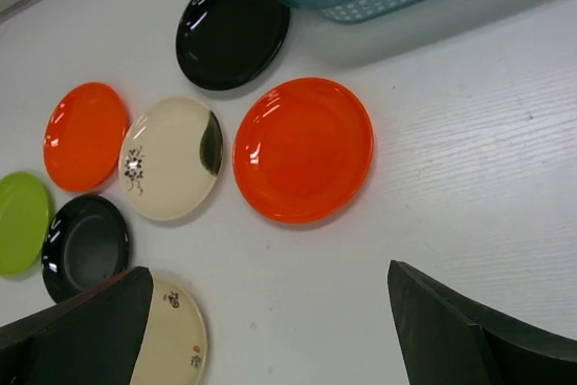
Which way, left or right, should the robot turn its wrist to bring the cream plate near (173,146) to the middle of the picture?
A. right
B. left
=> B. left
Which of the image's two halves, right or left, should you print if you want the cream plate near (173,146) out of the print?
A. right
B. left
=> A. right
